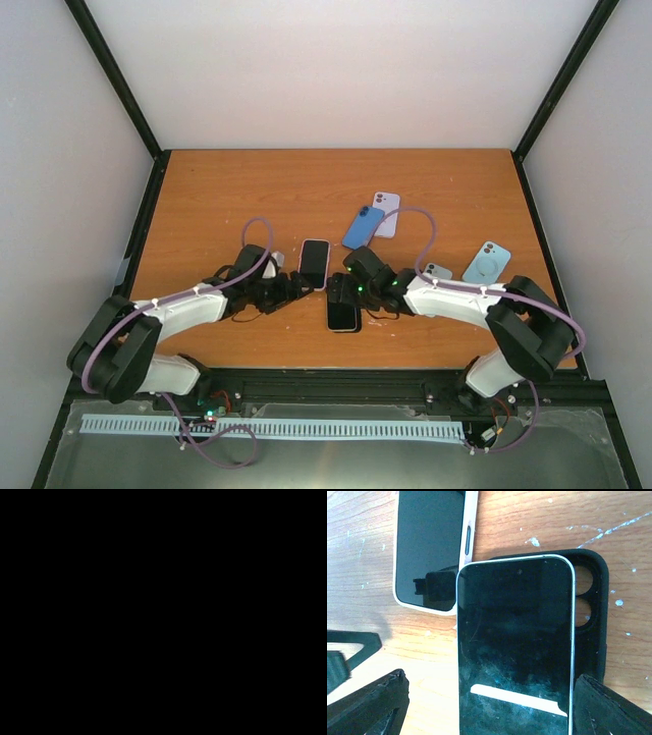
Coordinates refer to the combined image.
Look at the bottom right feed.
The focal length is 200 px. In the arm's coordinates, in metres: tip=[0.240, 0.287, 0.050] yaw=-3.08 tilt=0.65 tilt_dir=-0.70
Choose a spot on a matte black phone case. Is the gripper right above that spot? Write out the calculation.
Matte black phone case: pixel (593, 608)
Going straight down, the gripper lands at: (511, 666)
Gap right in the picture ~ 0.041 m
Gap up in the picture ~ 0.033 m
Picture right, in the arm's axes = (cos(yaw), sin(yaw)) = (cos(-3.08), sin(-3.08)) = (-0.998, -0.062)
Picture up, in the arm's axes = (-sin(yaw), cos(yaw)) = (0.062, -0.998)
Move = gap right * picture right + gap up * picture up = 0.041 * (-0.998, -0.062) + 0.033 * (0.062, -0.998) = (-0.039, -0.035) m
New position = tip + move = (0.240, 0.287) + (-0.039, -0.035) = (0.201, 0.252) m
Length of the move = sqrt((-0.039)**2 + (-0.035)**2) = 0.052 m
Lined up (within 0.02 m)? 0.052 >= 0.02, so no
